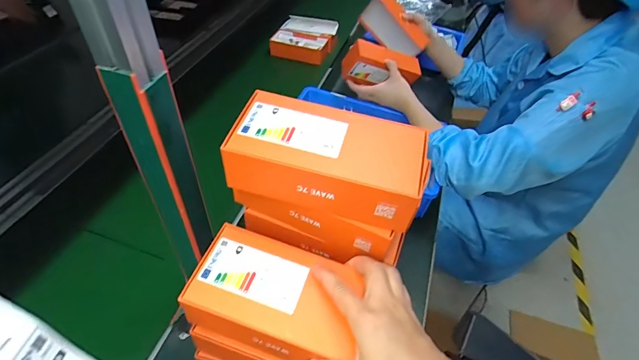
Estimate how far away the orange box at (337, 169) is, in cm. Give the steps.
Edge pixels: (223, 141), (425, 187)
Physical span ≈ 20.6 cm
Span in pixels = √((425 - 223)² + (187 - 141)²) = 207 px
Focal length ≈ 370 px
Distance from the camera = focal length · physical span / span in pixels = 370 · 20.6 / 207 = 36.8 cm
